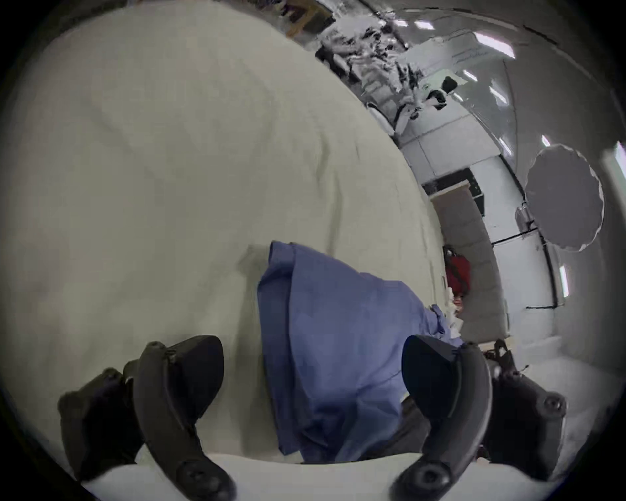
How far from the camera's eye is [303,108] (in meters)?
0.262

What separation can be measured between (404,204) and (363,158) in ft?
0.729

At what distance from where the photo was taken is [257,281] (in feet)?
0.430

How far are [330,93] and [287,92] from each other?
0.845 ft

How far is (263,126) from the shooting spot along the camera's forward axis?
0.181m

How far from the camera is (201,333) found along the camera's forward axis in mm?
95

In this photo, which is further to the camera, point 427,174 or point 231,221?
point 427,174

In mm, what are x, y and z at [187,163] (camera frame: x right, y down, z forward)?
(-95, -66, 113)

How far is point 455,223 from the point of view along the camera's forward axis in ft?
3.568

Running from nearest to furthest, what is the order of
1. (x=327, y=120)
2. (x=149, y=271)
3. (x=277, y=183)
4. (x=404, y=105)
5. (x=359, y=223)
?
(x=149, y=271)
(x=277, y=183)
(x=359, y=223)
(x=327, y=120)
(x=404, y=105)

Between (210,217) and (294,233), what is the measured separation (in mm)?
75

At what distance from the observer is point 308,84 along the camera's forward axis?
0.329 m

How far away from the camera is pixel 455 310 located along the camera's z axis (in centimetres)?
83.1

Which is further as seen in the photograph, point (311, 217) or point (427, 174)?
point (427, 174)

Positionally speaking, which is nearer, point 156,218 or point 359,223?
point 156,218

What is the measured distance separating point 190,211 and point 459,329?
4.354 ft

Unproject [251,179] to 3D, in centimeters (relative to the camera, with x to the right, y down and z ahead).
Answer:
(-5.3, -6.2, 15.2)

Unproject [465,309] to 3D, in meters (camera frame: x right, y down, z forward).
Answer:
(0.932, 0.360, 0.870)

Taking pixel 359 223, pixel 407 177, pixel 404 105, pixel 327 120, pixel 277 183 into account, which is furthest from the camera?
pixel 404 105

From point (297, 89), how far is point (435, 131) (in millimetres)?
3556

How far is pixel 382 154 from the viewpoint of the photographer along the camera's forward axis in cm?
54.2

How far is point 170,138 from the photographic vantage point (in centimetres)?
10.4
